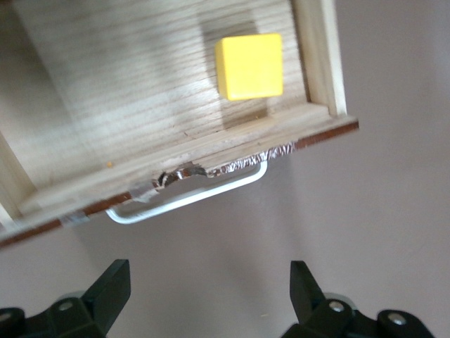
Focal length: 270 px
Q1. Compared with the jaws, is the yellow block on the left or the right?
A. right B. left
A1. A

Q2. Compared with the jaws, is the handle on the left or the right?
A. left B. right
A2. A

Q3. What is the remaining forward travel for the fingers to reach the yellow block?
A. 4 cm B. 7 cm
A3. B

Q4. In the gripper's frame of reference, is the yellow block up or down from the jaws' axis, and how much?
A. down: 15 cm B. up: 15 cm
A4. B

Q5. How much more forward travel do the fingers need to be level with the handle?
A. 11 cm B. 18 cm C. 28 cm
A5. A

